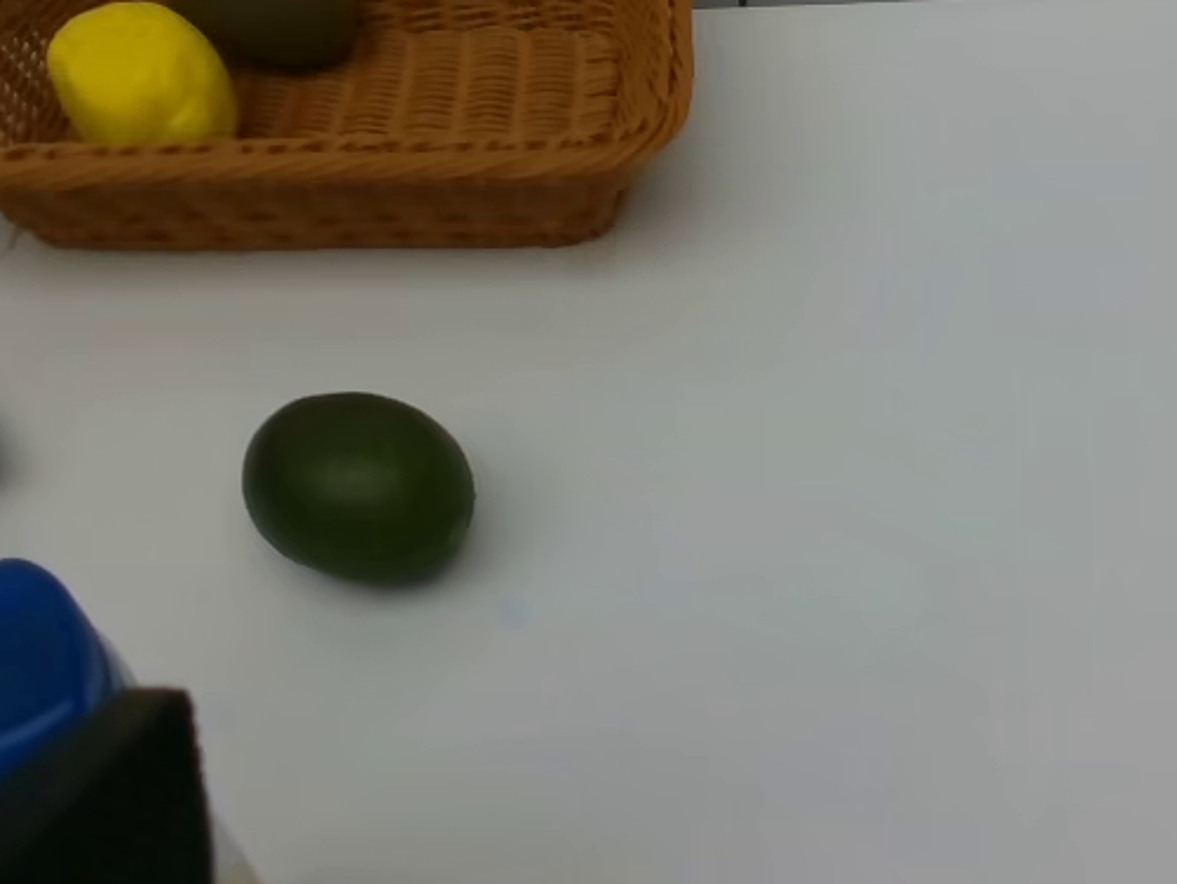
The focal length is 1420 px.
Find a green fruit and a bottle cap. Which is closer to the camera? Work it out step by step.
Green fruit: pixel (362, 491), depth ~ 42.6 cm
Bottle cap: pixel (12, 671), depth ~ 24.9 cm
Depths: 24.9 < 42.6
Closer to the camera: bottle cap
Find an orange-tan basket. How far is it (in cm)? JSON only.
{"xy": [648, 29], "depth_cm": 60.1}
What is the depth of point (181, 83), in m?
0.538
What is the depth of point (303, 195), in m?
0.527
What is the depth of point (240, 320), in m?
0.543
